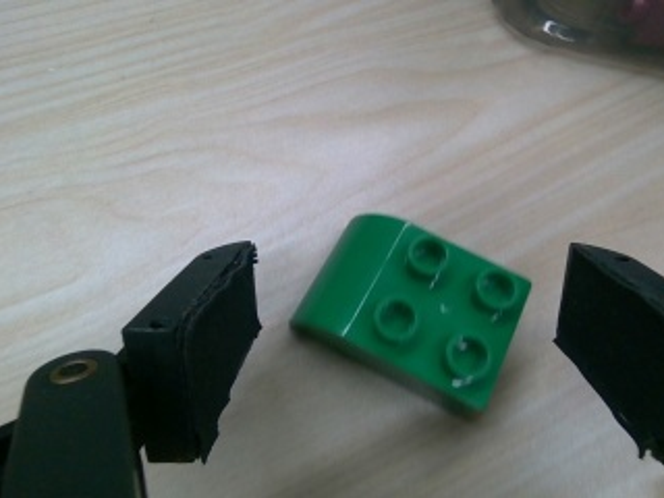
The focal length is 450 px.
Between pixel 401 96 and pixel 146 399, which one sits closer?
pixel 146 399

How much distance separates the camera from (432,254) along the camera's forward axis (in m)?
0.107

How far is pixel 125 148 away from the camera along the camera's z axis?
140 millimetres

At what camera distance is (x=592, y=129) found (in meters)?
0.140

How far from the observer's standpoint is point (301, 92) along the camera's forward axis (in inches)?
5.82

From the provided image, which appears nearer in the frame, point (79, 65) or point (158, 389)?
point (158, 389)

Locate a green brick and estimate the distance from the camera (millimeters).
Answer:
[411, 312], 101 millimeters

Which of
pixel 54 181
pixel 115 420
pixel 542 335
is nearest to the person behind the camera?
pixel 115 420

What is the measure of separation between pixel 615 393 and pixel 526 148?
85 millimetres

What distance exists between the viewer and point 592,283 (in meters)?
0.081

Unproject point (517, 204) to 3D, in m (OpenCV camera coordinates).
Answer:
(0.055, -0.013, 0.129)

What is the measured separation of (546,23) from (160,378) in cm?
16.5

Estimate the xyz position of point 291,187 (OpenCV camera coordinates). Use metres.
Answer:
(-0.011, -0.018, 0.133)

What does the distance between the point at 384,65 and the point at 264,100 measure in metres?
0.043

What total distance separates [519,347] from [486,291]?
2.0 centimetres

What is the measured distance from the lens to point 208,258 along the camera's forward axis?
89 mm

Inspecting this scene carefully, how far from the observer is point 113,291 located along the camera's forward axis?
0.400 feet

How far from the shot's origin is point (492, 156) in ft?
0.446
